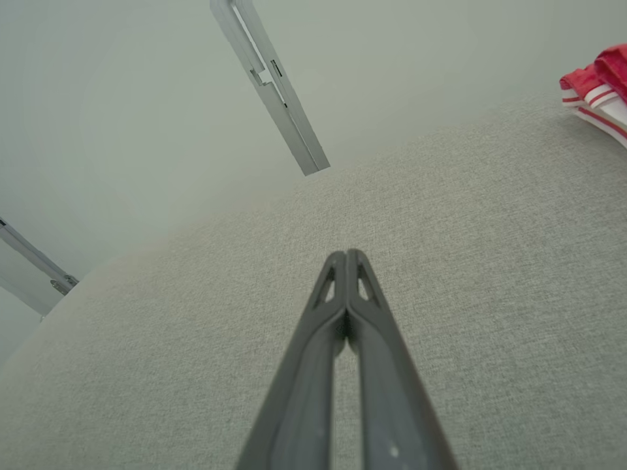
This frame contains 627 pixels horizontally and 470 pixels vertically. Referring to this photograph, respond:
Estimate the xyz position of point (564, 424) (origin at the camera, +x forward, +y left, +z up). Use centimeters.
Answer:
(13.3, -11.1, -8.4)

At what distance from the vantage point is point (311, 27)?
0.620 m

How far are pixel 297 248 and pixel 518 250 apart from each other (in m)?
0.189

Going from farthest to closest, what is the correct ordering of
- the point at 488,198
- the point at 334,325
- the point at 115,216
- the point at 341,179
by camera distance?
1. the point at 115,216
2. the point at 341,179
3. the point at 488,198
4. the point at 334,325

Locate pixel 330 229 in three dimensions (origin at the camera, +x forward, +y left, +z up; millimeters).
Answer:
(315, -17, 5)

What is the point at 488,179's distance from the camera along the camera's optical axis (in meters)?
0.264

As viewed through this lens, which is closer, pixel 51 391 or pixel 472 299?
pixel 472 299

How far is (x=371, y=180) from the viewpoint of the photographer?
35.9cm

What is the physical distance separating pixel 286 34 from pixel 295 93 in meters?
0.111

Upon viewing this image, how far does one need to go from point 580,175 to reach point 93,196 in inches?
44.26

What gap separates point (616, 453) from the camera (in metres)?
0.118

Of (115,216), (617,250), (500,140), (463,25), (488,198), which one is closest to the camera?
(617,250)

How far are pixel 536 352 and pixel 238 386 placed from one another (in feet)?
0.615

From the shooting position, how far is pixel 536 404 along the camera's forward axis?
0.143 m

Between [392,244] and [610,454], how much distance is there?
17.0cm

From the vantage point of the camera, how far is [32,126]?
33.52 inches

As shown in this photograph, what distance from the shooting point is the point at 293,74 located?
2.227ft

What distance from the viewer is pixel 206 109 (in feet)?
2.485

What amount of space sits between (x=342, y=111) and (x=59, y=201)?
2.929 ft

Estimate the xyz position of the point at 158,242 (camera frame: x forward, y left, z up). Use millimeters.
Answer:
(543, 251, -12)

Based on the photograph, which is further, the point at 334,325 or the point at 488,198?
the point at 488,198

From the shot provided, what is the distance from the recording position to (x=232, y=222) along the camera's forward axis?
45.0 centimetres

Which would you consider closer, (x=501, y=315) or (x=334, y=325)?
(x=334, y=325)
